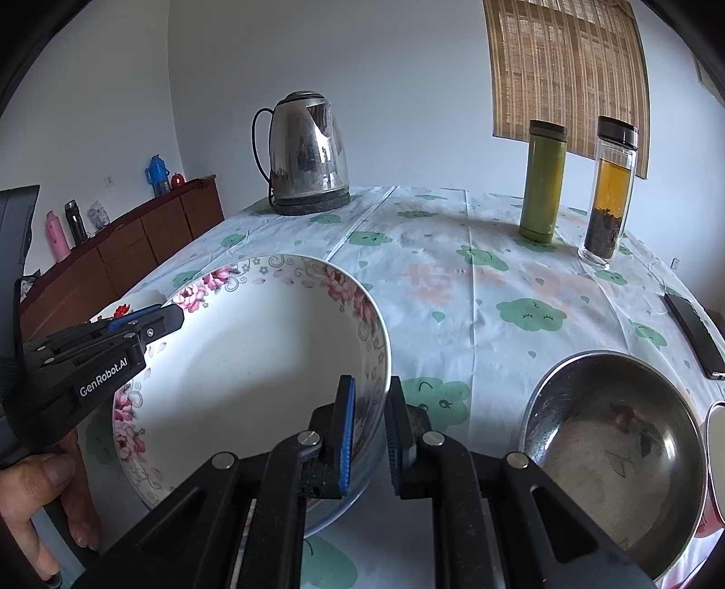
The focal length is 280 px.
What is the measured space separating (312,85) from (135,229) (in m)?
1.500

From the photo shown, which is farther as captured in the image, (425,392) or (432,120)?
(432,120)

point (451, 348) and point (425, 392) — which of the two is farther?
point (451, 348)

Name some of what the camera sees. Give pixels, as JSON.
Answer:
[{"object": "dark phone", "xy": [693, 335]}, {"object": "steel bowl", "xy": [616, 458]}]

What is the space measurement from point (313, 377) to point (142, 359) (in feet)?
0.294

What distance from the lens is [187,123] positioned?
1.641 m

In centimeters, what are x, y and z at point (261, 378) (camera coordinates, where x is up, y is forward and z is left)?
(-3.9, 15.3, 6.1)

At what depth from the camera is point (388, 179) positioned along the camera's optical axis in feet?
5.304

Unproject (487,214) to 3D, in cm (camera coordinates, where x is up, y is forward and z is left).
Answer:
(17.5, 44.4, -22.0)

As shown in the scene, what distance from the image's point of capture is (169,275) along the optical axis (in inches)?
13.77

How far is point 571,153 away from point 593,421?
1.835 metres

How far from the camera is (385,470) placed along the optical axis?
0.132 metres

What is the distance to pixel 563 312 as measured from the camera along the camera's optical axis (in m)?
0.222

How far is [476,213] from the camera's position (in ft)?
1.469

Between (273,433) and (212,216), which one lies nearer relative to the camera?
(273,433)

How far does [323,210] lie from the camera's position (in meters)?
0.494

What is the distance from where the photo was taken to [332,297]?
0.162 metres

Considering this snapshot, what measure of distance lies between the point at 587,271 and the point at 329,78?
178.8 centimetres
